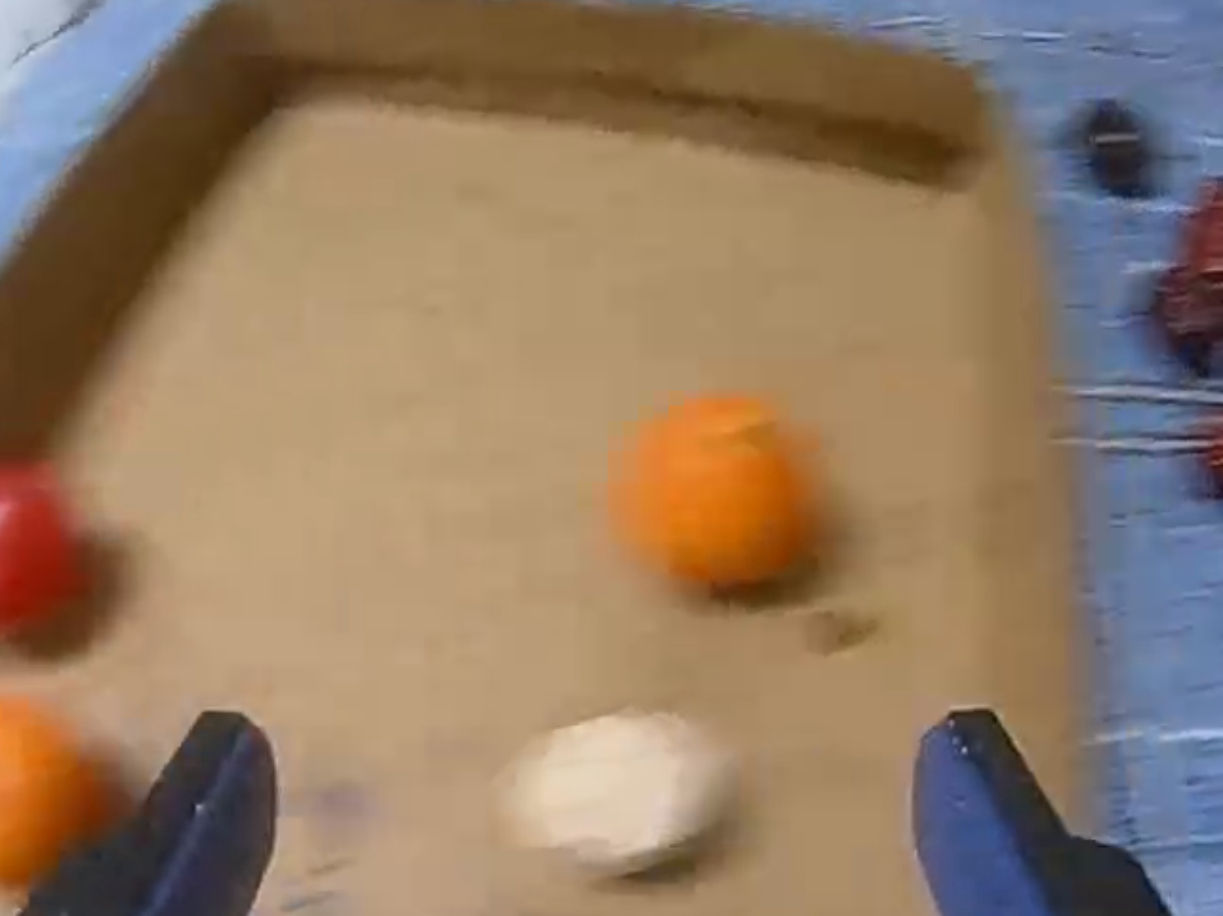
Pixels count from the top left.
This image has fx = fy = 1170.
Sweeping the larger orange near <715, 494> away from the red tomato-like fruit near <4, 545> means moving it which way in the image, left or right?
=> Right.
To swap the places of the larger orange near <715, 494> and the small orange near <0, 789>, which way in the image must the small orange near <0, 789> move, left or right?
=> Right.
